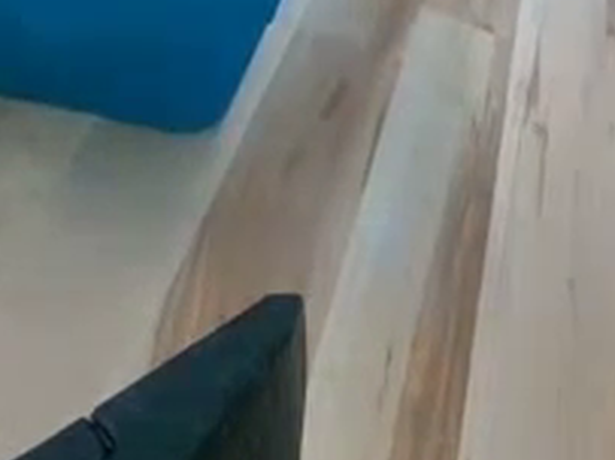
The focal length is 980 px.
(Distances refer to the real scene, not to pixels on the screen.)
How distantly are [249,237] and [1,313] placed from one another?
7.5 cm

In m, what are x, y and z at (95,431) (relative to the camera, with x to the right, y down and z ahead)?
(-0.016, 0.015, 0.076)

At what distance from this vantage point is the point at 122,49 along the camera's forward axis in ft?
0.970

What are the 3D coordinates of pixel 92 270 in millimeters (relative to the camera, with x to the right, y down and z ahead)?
(-58, 11, 277)

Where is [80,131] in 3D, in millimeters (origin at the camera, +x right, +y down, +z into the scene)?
(-70, -31, 314)

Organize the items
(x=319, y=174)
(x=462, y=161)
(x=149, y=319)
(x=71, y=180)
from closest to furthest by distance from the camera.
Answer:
(x=149, y=319) < (x=71, y=180) < (x=319, y=174) < (x=462, y=161)

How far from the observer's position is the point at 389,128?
0.356 metres

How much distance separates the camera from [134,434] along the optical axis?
7.5cm

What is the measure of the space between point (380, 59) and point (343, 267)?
11.7 centimetres

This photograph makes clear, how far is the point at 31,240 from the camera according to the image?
0.280 metres

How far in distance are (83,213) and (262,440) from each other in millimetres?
213

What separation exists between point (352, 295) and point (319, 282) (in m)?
0.011

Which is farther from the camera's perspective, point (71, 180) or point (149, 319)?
point (71, 180)

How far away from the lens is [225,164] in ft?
1.052

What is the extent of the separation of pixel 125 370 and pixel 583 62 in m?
0.265

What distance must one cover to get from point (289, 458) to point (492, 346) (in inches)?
8.10

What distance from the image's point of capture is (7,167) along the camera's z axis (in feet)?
0.969

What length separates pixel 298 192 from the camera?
1.049ft

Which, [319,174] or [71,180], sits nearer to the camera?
[71,180]

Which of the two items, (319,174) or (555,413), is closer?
(555,413)

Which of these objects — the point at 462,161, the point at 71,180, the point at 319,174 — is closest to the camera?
the point at 71,180

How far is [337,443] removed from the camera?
0.257 meters

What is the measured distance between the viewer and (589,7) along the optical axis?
469mm
